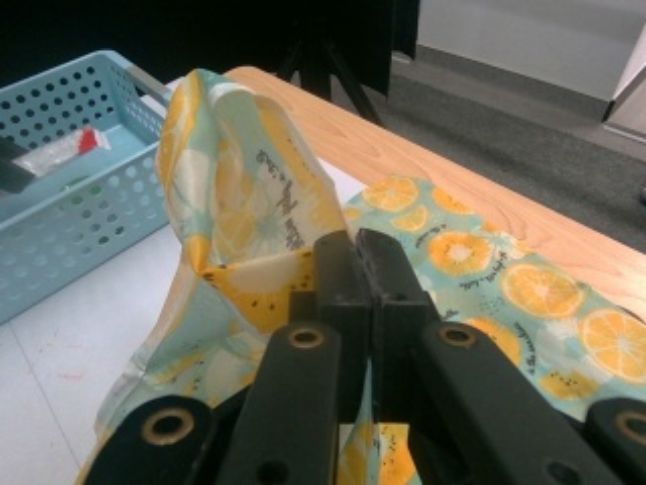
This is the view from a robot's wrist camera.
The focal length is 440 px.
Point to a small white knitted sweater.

There isn't a small white knitted sweater in this view.

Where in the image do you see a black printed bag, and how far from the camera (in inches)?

This image doesn't seem to have a black printed bag in it.

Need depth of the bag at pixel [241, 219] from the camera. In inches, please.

The bag at pixel [241, 219] sits about 4.9 inches away.

